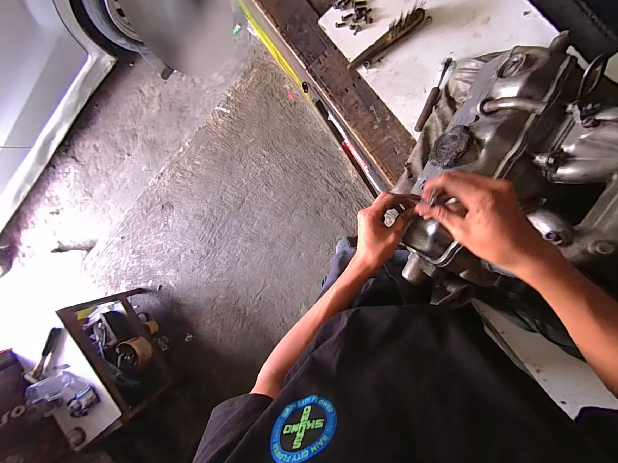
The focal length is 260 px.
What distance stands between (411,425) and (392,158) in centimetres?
58.5

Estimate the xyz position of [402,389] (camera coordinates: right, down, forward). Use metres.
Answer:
(0.097, 0.163, 0.274)

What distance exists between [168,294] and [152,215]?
1.588ft

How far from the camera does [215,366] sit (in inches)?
60.65

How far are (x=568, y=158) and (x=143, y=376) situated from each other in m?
1.815

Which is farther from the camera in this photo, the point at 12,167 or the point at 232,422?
the point at 12,167

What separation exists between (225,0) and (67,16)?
741 mm

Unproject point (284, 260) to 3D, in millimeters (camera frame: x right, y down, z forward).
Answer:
(-133, 158, 1440)

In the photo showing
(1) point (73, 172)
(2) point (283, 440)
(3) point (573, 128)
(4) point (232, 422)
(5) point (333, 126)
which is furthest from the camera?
(1) point (73, 172)

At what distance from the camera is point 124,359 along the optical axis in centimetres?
136.6

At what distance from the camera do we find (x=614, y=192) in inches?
12.30

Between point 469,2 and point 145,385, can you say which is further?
point 145,385

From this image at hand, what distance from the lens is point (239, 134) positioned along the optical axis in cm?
144.7

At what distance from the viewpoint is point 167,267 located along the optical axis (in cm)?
157.1

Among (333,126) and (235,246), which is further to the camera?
(235,246)

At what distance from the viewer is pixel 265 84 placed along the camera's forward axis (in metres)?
1.398

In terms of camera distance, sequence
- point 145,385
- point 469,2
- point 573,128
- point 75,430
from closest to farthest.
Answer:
point 573,128 < point 469,2 < point 75,430 < point 145,385

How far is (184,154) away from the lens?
1513 mm

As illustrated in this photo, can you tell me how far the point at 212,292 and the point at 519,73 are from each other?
155.5 cm

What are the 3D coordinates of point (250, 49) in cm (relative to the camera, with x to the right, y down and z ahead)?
(-31.8, -100.0, 144.6)

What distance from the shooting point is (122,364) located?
1356 mm

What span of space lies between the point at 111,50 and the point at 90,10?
21.9 centimetres

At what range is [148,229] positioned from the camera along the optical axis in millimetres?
1592
